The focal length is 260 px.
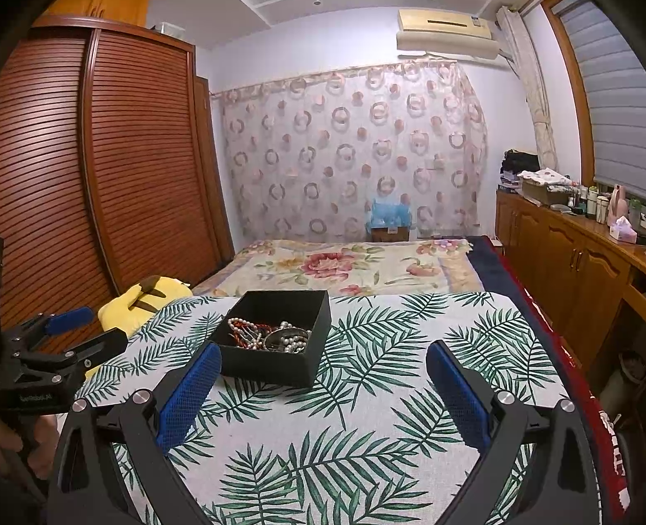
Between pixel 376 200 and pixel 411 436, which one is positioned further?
pixel 376 200

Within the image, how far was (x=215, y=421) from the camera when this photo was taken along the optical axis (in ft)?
0.727

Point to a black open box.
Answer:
(280,366)

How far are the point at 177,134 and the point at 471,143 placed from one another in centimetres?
207.9

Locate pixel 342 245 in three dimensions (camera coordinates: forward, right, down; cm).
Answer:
(147.6, 11.5, -10.0)

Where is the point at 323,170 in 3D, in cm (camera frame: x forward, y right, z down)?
(205.9, 0.3, -77.8)

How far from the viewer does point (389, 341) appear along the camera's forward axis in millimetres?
315

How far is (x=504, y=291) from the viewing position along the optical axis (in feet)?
2.679

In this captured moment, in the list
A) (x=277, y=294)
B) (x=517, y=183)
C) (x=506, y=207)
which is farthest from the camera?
(x=506, y=207)

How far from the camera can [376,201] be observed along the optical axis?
2.090 meters

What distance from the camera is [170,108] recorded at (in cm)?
94.7

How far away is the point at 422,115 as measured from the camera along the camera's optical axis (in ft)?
5.565

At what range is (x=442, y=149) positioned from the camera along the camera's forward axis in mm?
1755

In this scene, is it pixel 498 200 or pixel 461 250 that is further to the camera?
pixel 498 200

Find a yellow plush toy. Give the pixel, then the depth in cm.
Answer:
[147, 298], 66.3 cm

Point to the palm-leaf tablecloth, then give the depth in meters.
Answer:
[366, 407], 0.227 meters

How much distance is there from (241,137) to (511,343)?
2401 millimetres

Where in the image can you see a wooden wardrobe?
[98,180]

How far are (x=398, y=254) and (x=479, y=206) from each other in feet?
3.939

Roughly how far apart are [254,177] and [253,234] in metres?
0.554

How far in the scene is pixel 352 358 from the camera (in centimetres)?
29.8
